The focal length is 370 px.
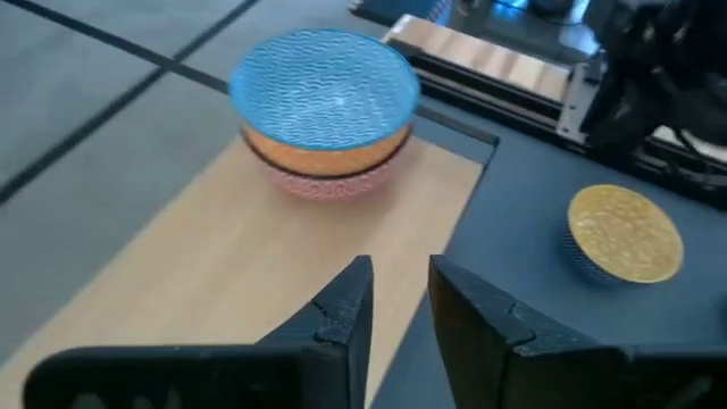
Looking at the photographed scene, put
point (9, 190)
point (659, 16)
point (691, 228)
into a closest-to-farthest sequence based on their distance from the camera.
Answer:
1. point (659, 16)
2. point (691, 228)
3. point (9, 190)

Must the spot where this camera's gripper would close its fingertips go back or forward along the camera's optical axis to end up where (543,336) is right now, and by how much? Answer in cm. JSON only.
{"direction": "back", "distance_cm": 5.0}

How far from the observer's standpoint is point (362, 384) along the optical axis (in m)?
0.083

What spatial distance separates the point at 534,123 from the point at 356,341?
1.849ft

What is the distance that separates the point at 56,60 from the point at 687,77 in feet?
6.875

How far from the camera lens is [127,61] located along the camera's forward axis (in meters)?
1.593

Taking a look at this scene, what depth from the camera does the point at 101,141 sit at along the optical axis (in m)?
1.338

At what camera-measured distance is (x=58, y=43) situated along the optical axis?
5.335 ft

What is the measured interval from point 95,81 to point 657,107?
187.0cm

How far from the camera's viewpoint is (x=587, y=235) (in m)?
0.451

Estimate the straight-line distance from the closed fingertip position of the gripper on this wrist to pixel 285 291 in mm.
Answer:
156

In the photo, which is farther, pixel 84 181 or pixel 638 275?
pixel 84 181

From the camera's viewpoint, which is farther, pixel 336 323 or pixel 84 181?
pixel 84 181

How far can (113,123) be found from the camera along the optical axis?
139.0 cm

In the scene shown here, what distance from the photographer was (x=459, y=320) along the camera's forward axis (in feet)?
0.261

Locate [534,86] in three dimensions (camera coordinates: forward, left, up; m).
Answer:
(0.588, -0.270, 0.195)

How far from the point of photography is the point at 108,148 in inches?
51.97

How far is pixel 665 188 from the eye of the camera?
514 mm

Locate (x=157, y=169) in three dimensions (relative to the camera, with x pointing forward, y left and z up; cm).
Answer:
(127.8, 73.2, 13.4)

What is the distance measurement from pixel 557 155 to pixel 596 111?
206mm

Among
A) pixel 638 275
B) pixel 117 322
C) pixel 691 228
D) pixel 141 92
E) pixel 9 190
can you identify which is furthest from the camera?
pixel 141 92

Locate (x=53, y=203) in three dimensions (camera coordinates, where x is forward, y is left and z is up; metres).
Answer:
(1.176, 1.012, 0.014)

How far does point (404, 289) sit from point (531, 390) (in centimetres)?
20.8

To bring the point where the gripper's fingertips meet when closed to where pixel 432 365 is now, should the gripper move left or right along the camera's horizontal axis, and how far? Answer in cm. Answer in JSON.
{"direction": "right", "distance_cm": 5.7}

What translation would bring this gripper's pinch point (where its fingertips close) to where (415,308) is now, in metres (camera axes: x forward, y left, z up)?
(0.143, -0.023, -0.050)

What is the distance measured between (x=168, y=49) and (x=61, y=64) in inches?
16.90
